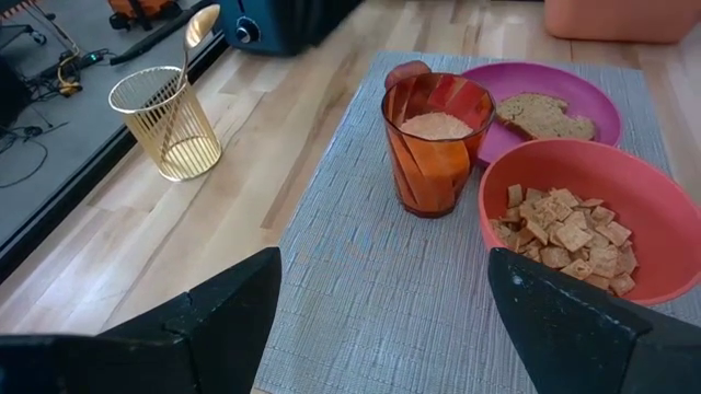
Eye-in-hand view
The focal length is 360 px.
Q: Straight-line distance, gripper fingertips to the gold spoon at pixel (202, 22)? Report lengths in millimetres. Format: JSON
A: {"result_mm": 321}
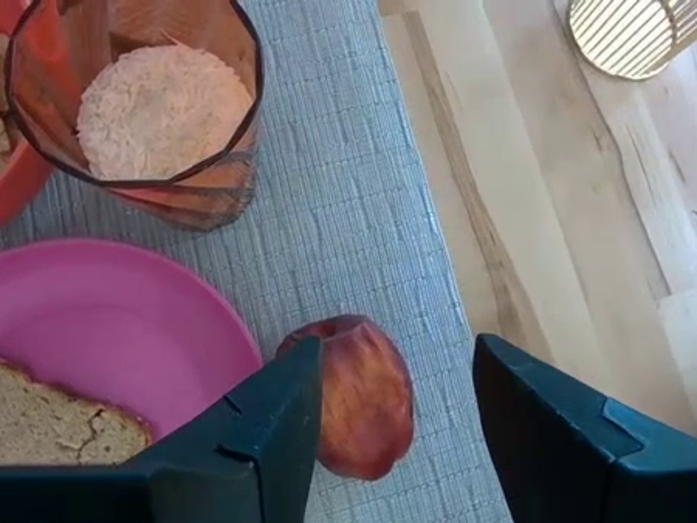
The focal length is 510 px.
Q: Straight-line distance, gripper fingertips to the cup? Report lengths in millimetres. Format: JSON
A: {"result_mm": 168}
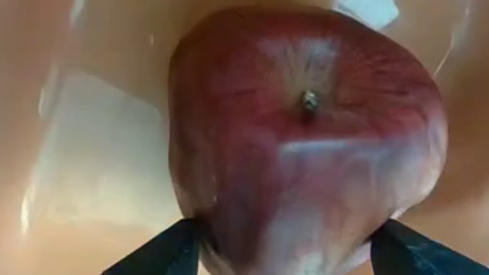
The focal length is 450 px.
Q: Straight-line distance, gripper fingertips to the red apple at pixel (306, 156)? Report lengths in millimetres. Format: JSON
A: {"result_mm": 30}
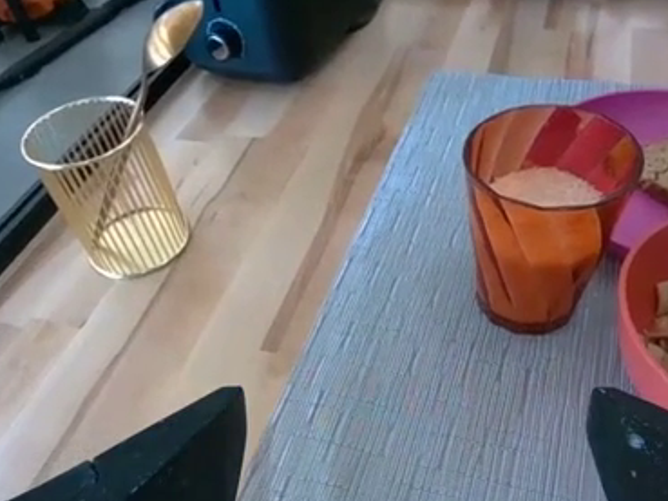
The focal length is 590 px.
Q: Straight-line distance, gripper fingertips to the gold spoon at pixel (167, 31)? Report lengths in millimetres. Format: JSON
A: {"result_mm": 322}
